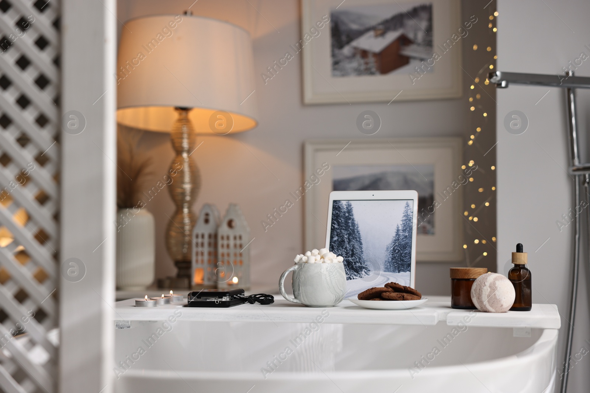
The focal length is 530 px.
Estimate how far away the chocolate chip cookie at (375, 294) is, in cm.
105.0
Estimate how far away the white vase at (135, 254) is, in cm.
185.3
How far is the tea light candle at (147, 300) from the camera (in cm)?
114.8
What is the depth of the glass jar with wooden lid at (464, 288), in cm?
103.3
